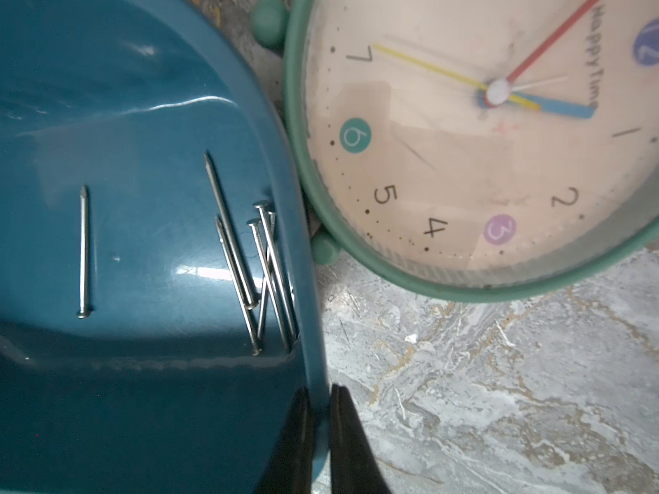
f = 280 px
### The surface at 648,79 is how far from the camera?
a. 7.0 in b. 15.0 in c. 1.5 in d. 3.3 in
d. 3.3 in

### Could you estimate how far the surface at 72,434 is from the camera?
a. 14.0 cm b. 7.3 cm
a. 14.0 cm

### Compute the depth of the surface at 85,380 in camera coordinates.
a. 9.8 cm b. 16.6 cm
b. 16.6 cm

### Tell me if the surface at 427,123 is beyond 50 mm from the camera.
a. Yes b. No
a. Yes

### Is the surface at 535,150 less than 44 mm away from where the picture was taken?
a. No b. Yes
a. No

